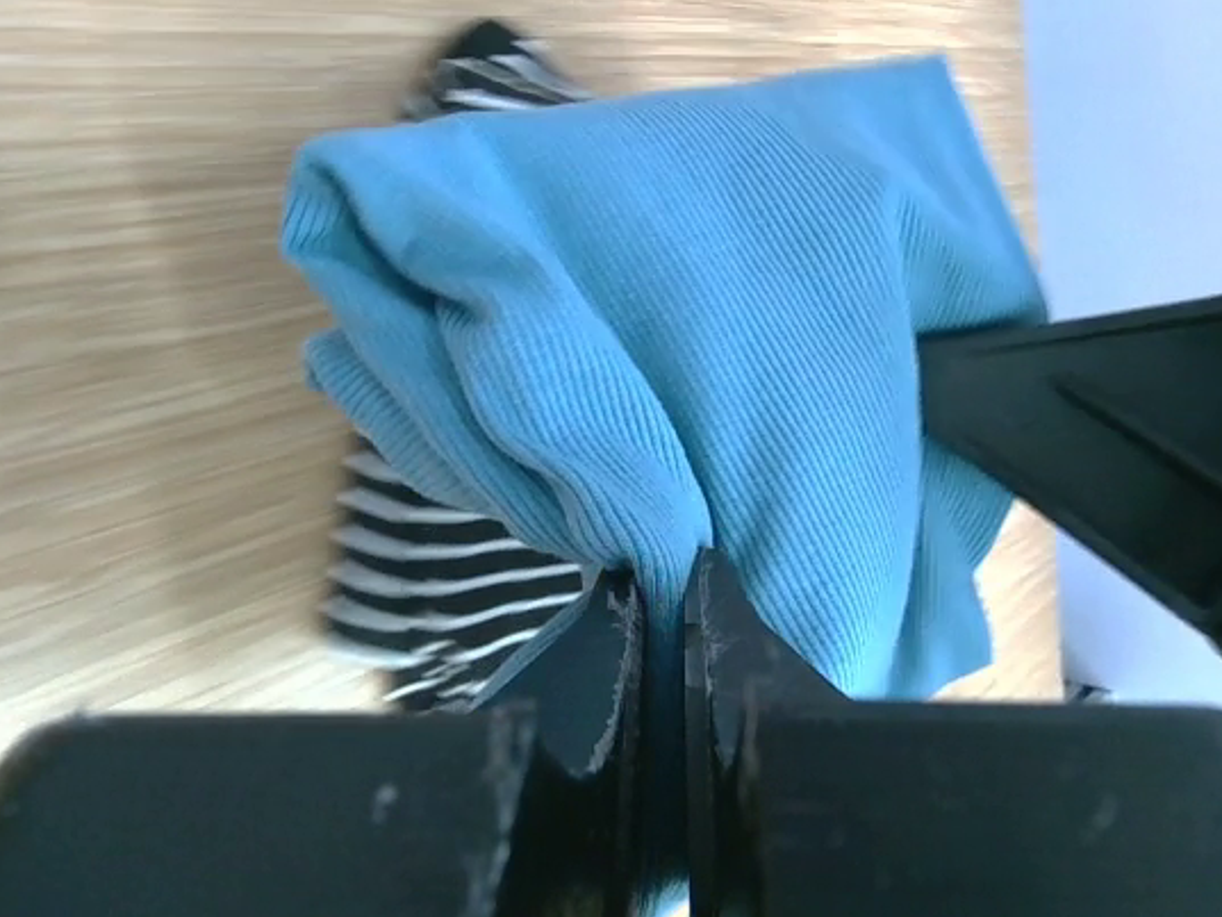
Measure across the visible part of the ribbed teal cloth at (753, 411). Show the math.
Physical span ≈ 13.9 cm
Endpoints: (553, 110), (936, 686)
Apparent span = √((936 − 553)² + (686 − 110)²) = 692 px
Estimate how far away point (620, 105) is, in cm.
17.3
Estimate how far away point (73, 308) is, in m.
0.192
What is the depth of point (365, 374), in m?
0.154
